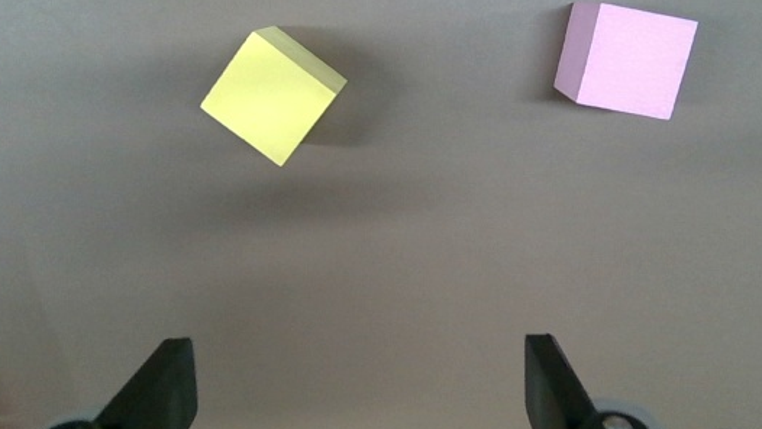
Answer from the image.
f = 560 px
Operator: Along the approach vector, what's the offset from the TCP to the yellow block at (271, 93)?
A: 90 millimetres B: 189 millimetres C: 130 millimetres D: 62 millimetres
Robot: B
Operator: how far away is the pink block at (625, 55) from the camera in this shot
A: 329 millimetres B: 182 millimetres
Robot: A
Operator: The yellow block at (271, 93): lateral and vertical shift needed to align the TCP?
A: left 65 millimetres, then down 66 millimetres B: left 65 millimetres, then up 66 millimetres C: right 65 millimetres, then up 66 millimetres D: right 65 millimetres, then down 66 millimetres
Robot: B
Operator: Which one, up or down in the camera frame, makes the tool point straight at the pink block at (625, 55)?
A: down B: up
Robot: B
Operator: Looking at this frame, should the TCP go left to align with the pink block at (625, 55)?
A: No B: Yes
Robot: A
